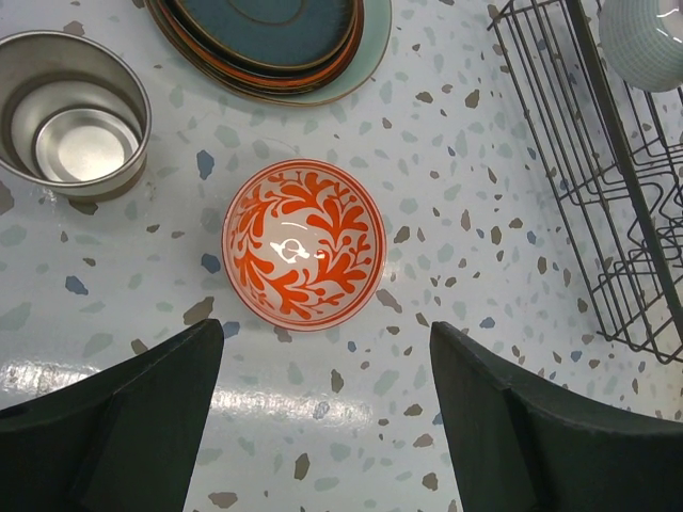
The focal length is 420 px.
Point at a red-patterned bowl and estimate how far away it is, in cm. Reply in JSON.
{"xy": [304, 243], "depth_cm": 32.2}
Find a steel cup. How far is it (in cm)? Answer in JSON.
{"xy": [70, 113], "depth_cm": 27.3}
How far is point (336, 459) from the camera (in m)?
0.340
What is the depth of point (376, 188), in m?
0.366
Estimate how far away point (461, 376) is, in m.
0.107
